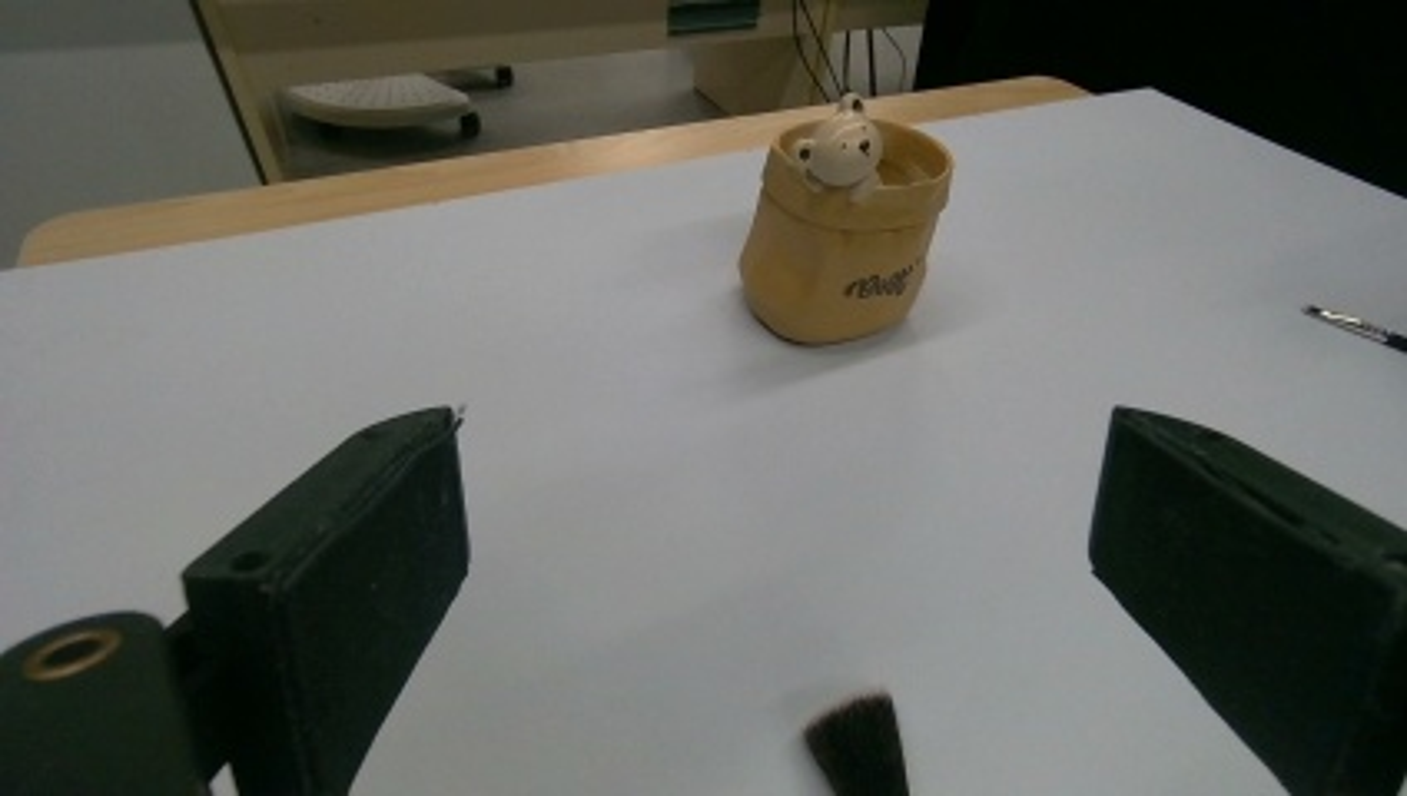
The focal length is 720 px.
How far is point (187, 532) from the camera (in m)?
0.24
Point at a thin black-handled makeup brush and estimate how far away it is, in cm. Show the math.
Position in the image: (851, 734)
Opposite edges: (814, 755), (899, 742)
Size in the image = √((899 - 814)² + (755 - 742)²) = 86 px
Actual size ≈ 2.4 cm
Distance = focal length · actual size / size in the image = 720 · 2.4 / 86 = 20.1 cm
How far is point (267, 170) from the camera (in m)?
1.29
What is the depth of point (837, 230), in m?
0.29
